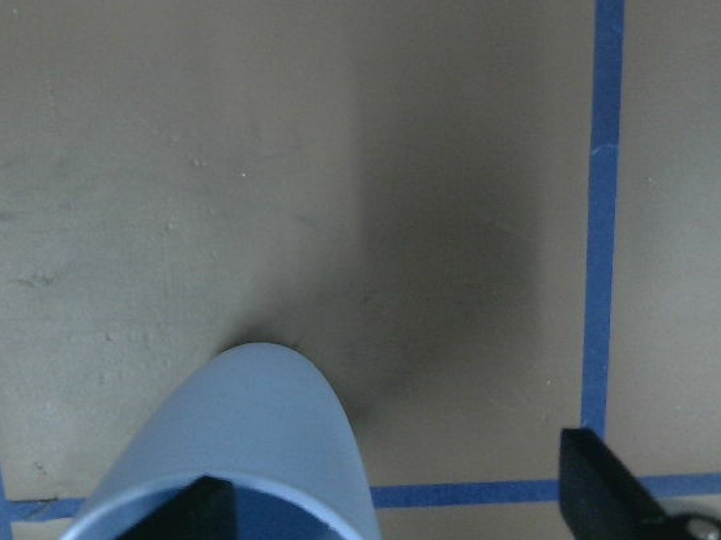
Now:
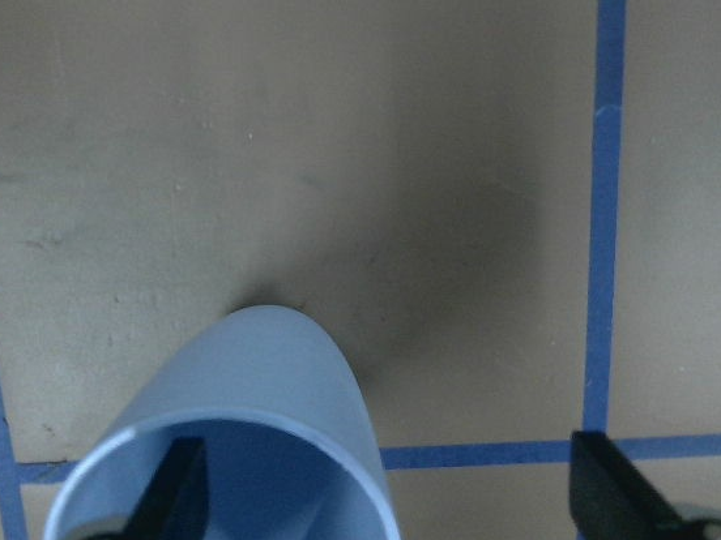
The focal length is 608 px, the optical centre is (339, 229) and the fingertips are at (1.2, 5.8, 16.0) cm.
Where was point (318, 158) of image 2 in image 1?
[310, 198]
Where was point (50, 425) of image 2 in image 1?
[41, 463]
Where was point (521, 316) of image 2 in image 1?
[517, 356]
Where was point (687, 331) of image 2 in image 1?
[685, 371]
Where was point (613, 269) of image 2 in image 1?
[609, 309]
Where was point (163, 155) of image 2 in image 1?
[156, 194]
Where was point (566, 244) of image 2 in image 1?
[562, 284]
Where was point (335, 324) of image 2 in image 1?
[328, 362]
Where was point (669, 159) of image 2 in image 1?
[667, 200]
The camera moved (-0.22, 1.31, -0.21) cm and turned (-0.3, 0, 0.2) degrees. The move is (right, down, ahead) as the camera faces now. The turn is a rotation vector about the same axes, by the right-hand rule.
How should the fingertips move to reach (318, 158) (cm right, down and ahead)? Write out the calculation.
Same point in image 1: (310, 198)
Lens distortion: small
With the camera's turn undone = (310, 198) rotated by (0.3, 0, -0.2) degrees = (310, 195)
Parallax in y = 195 - 158 = 37 px
Pixels from centre = 195 - 229 = -34 px
Depth = (focal length · move down - pixels from centre · move ahead) / parallax = (608 · 1.31 - (-34) · (-0.21)) / 37 = (796.48 - 7.14) / 37 = 789.34 / 37 = 21.3 cm
Right of the camera = (x - centre x) · depth / focal length = (318 - 339) · 21.3 / 608 = -0.7 cm
Down from the camera = (y - centre y) · depth / focal length = (158 - 229) · 21.3 / 608 = -2.5 cm
From the fingertips = (right, down, depth) - fingertips = (-0.7, -2.5, 21.3) - (1.2, 5.8, 16.0) = (-1.9, -8.3, 5.3) cm
Between the fingers? no
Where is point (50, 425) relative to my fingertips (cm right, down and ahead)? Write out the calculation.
Same point in image 1: (41, 463)
Lens distortion: small
With the camera's turn undone = (41, 463) rotated by (0.3, 0, -0.2) degrees = (42, 460)
Parallax in y = 460 - 425 = 35 px
Pixels from centre = 460 - 229 = 231 px
Depth = (focal length · move down - pixels from centre · move ahead) / parallax = (608 · 1.31 - 231 · (-0.21)) / 35 = (796.48 - (-48.51)) / 35 = 844.99 / 35 = 24.1 cm
Right of the camera = (x - centre x) · depth / focal length = (50 - 339) · 24.1 / 608 = -11.5 cm
Down from the camera = (y - centre y) · depth / focal length = (425 - 229) · 24.1 / 608 = 7.8 cm
From the fingertips = (right, down, depth) - fingertips = (-11.5, 7.8, 24.1) - (1.2, 5.8, 16.0) = (-12.7, 2.0, 8.1) cm
Between the fingers? no
